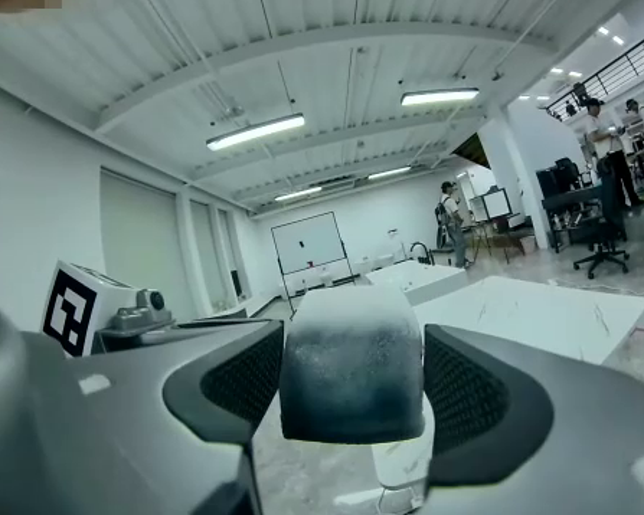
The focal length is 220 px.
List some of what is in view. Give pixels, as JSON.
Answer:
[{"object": "small white block", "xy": [350, 363]}]

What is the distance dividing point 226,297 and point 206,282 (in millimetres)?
647

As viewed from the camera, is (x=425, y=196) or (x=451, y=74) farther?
(x=425, y=196)

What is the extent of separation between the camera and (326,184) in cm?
468.4

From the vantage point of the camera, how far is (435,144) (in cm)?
416.3

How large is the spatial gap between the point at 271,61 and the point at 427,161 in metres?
4.214

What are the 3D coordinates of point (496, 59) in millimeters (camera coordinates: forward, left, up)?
(1559, -2233, 2572)

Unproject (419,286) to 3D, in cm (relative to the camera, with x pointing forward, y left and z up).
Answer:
(178.4, -84.2, -27.7)

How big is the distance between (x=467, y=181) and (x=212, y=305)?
20.780ft

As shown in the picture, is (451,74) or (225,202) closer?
(451,74)

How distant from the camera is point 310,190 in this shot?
4.724 m

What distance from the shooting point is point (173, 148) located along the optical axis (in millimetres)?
2580

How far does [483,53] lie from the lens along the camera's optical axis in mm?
1503

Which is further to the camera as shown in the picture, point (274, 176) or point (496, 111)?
point (274, 176)

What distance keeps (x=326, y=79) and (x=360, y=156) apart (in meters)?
2.576

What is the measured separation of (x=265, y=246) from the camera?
16.827 ft

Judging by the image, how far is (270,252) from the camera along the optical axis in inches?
202.11

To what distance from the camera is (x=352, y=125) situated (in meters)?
3.142
